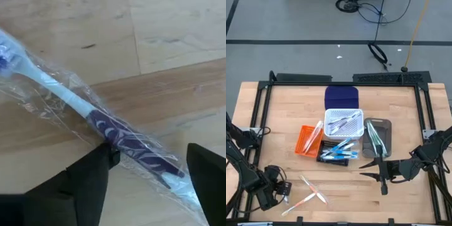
The sideways and vertical offset from the gripper's axis to the blue-handled toothbrush @ <70, 101> is 0.033m left and 0.033m up.
